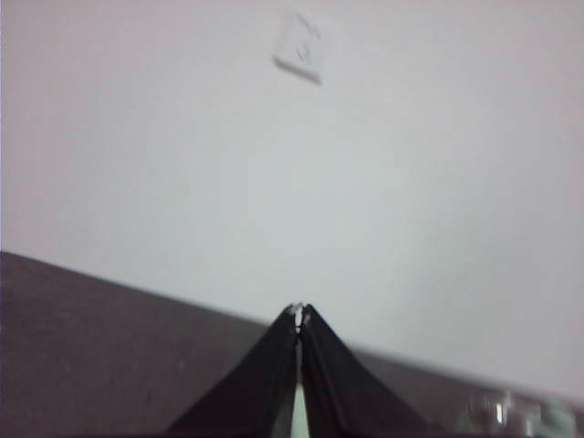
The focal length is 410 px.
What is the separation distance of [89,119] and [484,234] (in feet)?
2.47

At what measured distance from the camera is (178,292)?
2.526ft

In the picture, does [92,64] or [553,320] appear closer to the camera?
[92,64]

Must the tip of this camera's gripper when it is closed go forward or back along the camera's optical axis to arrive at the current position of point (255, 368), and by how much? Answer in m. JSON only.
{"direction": "back", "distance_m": 0.037}

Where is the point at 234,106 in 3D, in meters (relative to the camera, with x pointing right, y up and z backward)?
(-0.111, 0.196, -0.719)

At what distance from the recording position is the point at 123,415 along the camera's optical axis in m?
0.47

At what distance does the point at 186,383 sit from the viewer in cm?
55.3

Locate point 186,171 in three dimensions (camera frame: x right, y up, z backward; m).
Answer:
(-0.197, 0.085, -0.727)

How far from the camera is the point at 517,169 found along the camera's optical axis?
0.81 m

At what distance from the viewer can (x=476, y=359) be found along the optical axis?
0.89 meters

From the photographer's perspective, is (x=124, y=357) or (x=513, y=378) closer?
(x=124, y=357)

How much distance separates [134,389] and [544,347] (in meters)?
0.83

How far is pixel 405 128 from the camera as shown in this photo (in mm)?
768

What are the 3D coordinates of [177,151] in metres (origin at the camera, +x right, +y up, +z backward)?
(-0.210, 0.117, -0.719)

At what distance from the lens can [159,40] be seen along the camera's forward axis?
68.5 cm

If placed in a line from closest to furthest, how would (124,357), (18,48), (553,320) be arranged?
(124,357), (18,48), (553,320)

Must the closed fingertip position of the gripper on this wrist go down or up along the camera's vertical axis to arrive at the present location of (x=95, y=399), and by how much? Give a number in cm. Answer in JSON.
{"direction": "down", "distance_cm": 17.4}

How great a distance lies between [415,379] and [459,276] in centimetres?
21.8

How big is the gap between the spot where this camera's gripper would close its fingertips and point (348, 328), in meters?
0.74

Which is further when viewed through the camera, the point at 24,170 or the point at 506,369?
the point at 506,369

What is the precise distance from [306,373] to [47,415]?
1.359 feet

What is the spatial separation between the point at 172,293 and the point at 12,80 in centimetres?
43.8

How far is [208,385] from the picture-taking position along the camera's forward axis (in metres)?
0.57

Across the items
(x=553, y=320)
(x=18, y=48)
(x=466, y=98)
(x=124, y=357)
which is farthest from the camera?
(x=553, y=320)

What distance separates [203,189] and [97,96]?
22.7cm

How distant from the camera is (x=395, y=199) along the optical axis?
0.79m

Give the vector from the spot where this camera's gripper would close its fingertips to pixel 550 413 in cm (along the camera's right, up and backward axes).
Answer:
(26.0, -17.2, -30.7)
